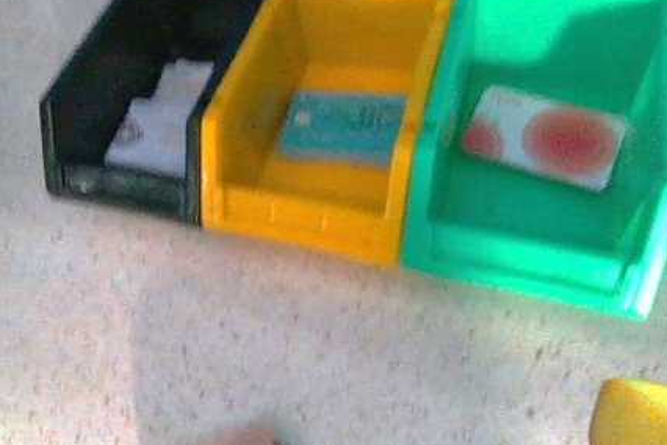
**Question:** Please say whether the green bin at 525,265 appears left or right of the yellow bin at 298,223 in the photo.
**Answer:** right

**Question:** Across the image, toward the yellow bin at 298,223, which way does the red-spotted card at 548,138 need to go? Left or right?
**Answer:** left

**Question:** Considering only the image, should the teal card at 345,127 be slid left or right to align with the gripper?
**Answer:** left

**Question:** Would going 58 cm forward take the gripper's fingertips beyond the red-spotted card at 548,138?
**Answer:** yes

